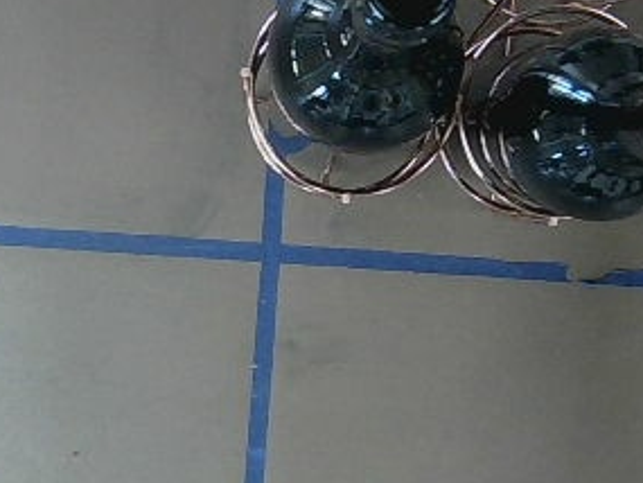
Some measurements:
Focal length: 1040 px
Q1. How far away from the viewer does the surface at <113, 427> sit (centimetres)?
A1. 53.5

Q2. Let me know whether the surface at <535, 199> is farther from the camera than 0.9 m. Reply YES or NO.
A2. NO.

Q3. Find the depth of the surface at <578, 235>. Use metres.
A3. 0.541

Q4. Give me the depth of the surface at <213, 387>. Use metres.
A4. 0.536

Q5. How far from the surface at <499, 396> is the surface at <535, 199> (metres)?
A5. 0.177

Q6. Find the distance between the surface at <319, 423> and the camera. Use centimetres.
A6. 54.0

